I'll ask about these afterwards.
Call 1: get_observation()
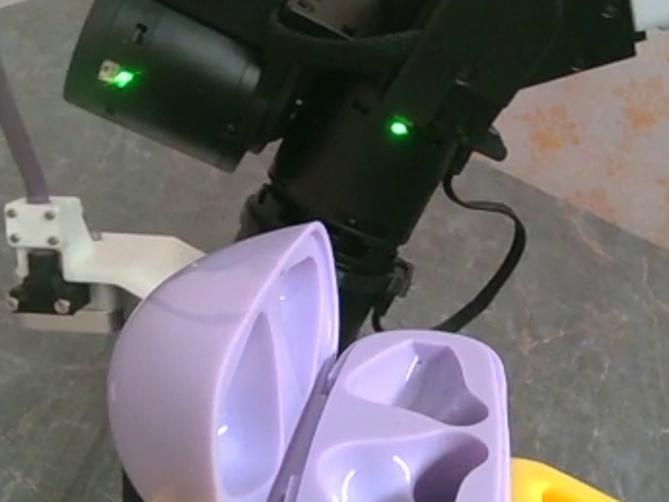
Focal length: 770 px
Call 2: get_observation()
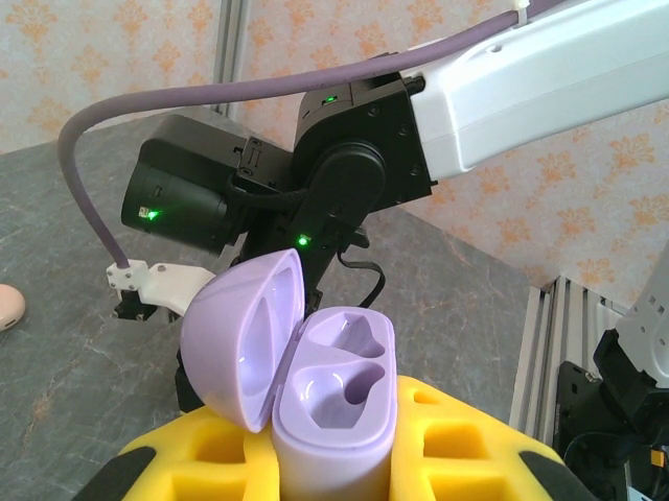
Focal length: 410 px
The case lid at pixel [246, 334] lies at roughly 6.8cm from the camera.
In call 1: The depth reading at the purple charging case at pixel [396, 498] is 7.5cm.
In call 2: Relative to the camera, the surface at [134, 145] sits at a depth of 64.1cm.
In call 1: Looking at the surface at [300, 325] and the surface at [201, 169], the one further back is the surface at [201, 169].
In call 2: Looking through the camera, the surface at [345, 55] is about 70.4cm away.
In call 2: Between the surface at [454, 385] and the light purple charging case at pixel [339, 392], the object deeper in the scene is the surface at [454, 385].
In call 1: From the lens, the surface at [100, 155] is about 59.1cm away.
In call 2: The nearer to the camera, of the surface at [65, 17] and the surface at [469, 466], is the surface at [469, 466].
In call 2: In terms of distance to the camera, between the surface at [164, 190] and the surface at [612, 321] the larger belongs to the surface at [612, 321].
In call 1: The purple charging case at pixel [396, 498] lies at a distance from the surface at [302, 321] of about 2.4cm.
